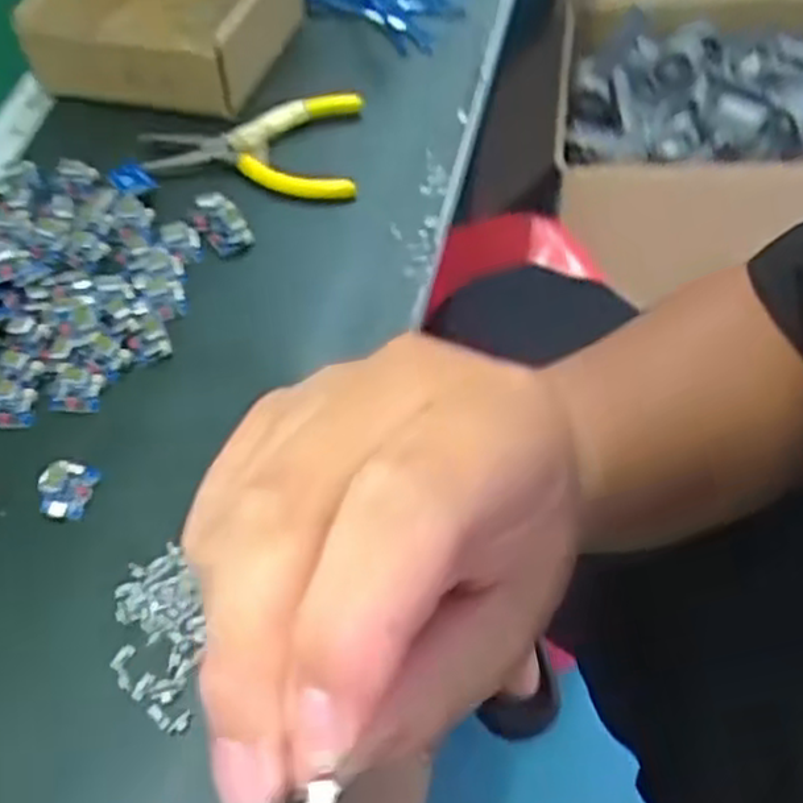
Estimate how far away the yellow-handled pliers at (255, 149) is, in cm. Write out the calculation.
Edges: (140, 165), (364, 101)
Real size parallel to the image plane ~ 15.1 cm
Apparent size = sqrt((364 - 140)**2 + (165 - 101)**2) = 233 px
Focal length ~ 910 px
Distance = focal length * real size / apparent size = 910 * 15.1 / 233 = 59.0 cm
